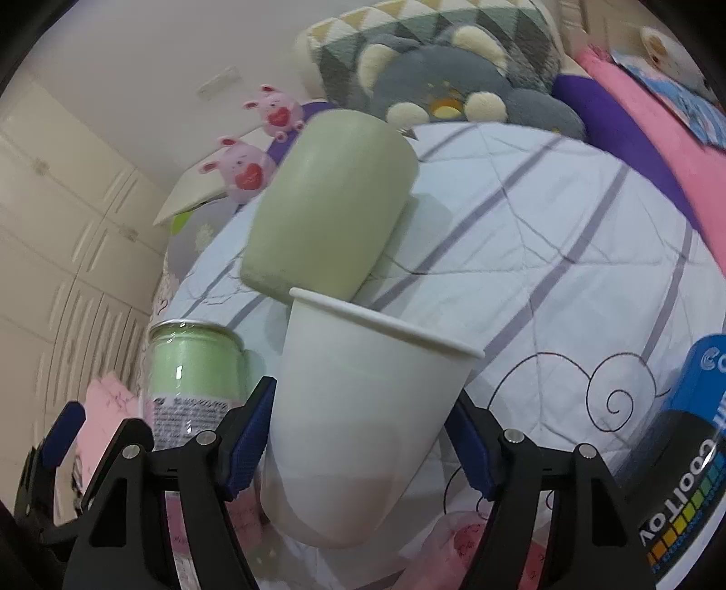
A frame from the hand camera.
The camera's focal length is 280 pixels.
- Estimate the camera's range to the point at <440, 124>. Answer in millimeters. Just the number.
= 196
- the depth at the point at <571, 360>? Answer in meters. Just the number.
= 0.102
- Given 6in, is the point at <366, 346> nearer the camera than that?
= yes
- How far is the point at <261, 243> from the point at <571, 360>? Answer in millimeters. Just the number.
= 159
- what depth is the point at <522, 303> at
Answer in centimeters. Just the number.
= 12.3
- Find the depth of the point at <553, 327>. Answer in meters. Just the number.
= 0.112
